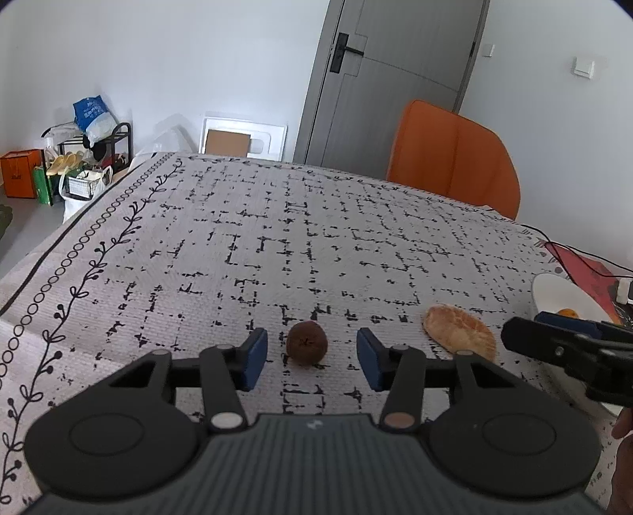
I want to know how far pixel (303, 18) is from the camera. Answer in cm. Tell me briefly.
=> 111.5 cm, roughly.
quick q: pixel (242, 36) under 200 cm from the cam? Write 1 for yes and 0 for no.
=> 1
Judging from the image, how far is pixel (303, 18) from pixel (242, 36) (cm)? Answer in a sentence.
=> I get 32.6 cm.
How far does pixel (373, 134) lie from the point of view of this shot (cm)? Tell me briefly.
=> Around 154.4 cm.
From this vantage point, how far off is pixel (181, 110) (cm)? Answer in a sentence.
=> Pixel (181, 110) sits about 137.0 cm away.
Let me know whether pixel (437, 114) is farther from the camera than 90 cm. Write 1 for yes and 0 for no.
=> 0
